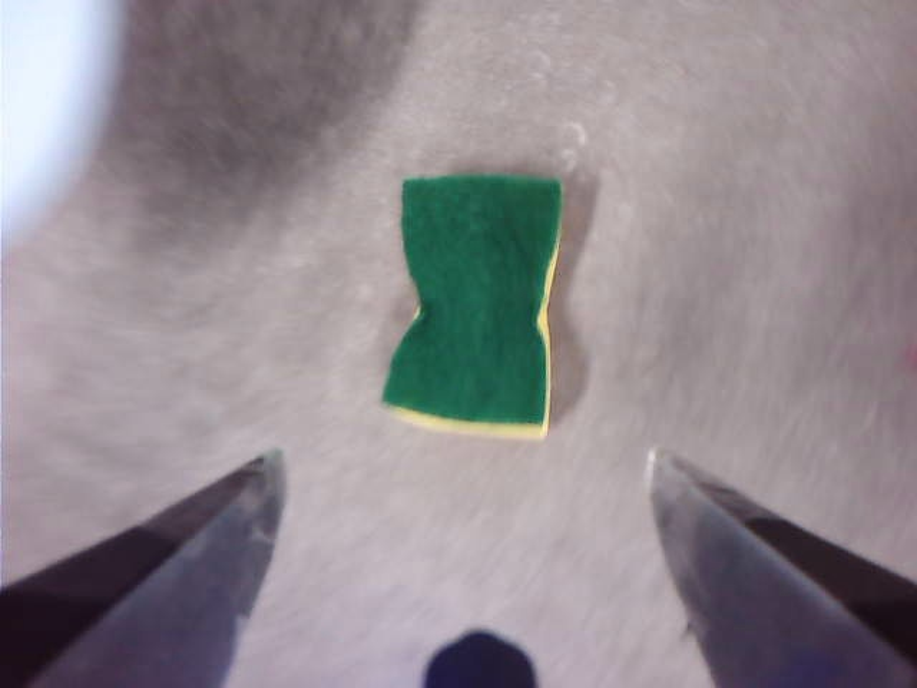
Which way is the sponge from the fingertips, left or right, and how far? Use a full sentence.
To line the gripper up with the sponge, it needs to move 4 mm to the right.

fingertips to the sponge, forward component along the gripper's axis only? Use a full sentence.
For the fingertips to be even with the sponge, the arm must advance 129 mm.

